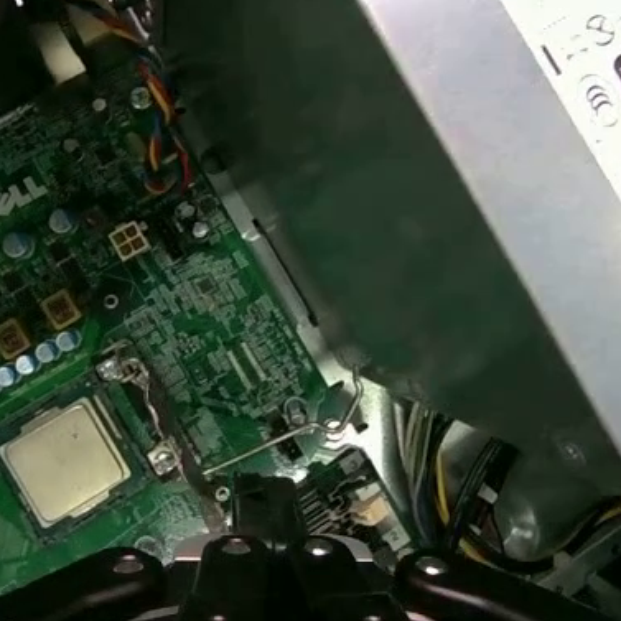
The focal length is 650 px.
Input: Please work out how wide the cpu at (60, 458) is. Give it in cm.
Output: 3.5 centimetres.
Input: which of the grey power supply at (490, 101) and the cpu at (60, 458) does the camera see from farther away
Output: The cpu.
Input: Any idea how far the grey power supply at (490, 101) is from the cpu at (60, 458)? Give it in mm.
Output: 175 millimetres.
